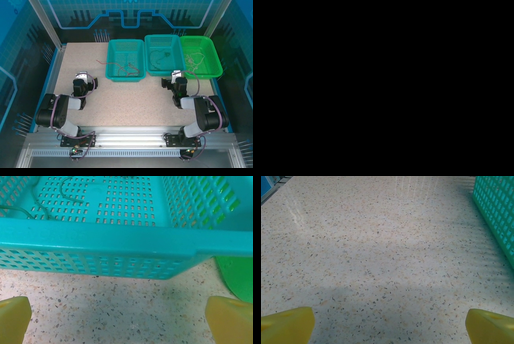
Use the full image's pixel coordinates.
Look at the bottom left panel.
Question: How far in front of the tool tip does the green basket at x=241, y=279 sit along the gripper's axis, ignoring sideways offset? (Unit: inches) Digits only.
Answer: 2

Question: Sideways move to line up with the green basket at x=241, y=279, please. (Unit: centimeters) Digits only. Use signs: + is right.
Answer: 11

